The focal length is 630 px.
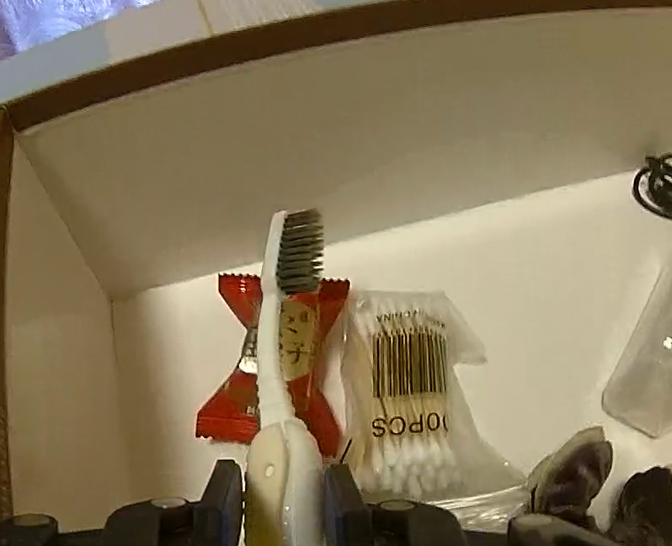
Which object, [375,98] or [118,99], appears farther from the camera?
[375,98]

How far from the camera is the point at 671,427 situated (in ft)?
0.70

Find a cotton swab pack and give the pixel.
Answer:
[412,379]

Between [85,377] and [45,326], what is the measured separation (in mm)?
34

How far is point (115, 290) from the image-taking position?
0.26 metres

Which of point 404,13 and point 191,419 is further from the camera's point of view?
point 191,419

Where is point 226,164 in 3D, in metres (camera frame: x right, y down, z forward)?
(-0.039, -0.040, 0.224)

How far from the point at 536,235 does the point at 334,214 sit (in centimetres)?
9.4

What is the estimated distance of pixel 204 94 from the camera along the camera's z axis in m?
0.20

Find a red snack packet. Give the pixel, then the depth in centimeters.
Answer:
[239,379], 21.6 centimeters

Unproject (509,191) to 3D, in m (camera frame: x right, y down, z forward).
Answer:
(0.081, -0.039, 0.285)

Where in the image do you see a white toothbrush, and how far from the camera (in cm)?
(269,352), 17.5 cm

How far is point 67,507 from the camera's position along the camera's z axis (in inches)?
5.58

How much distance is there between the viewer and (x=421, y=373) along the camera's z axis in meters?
0.21

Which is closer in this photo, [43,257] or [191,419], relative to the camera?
[43,257]

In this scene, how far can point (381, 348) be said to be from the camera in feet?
0.71

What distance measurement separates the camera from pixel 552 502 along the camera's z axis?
0.580ft

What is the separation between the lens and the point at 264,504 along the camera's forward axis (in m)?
0.13

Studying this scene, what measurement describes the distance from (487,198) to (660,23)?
0.12 m

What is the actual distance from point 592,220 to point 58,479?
0.830 ft
